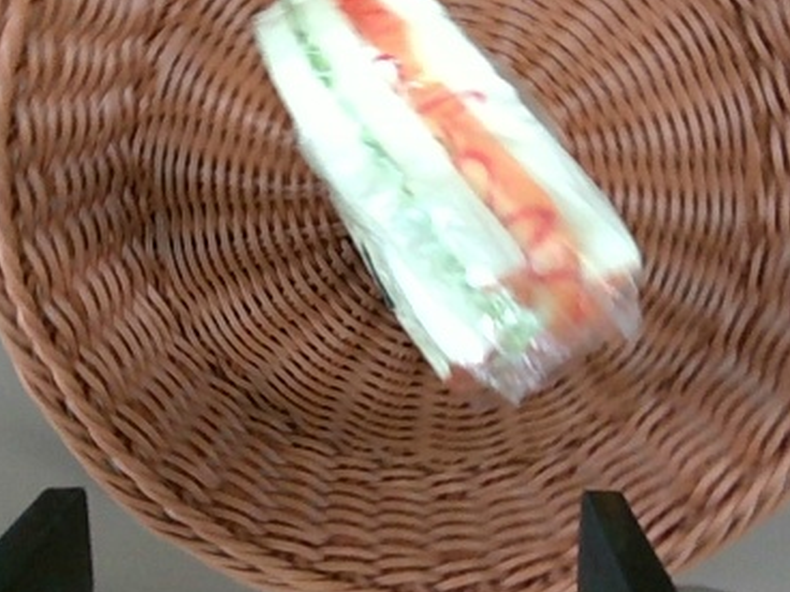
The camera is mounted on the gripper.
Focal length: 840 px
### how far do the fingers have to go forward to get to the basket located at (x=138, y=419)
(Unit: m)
Around 0.105m forward.

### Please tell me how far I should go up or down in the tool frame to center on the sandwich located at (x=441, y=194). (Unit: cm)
The gripper should go 5.7cm up.

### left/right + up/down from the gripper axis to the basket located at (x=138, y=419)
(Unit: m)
It's 0.073m left and 0.025m down in the gripper's frame.

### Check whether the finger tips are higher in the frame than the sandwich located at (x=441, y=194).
No.

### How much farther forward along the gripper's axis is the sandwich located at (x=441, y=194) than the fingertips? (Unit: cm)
Something like 3.8cm.

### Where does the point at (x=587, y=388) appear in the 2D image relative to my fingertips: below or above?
The point at (x=587, y=388) appears above the fingertips in the 2D image.

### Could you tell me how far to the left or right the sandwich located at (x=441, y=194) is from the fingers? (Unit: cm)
Should be 2.1cm right.

